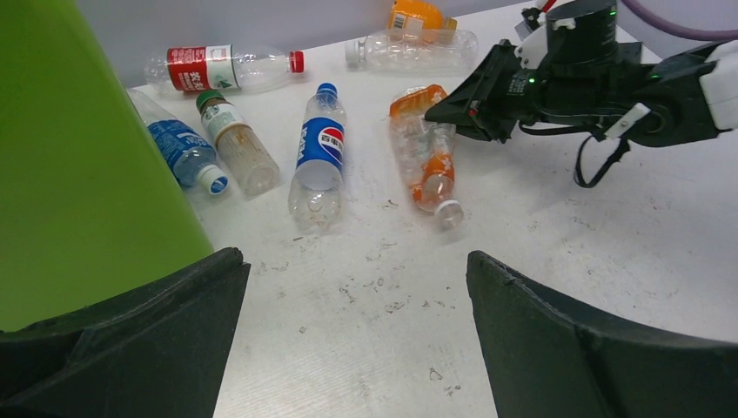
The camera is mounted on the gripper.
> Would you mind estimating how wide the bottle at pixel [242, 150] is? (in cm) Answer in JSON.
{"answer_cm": 5.0}
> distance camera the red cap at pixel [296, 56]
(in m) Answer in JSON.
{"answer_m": 0.570}
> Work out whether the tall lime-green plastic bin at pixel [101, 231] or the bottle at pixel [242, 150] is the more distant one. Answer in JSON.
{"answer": "bottle"}
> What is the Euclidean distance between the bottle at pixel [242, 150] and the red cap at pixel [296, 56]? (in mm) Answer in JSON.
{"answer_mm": 201}
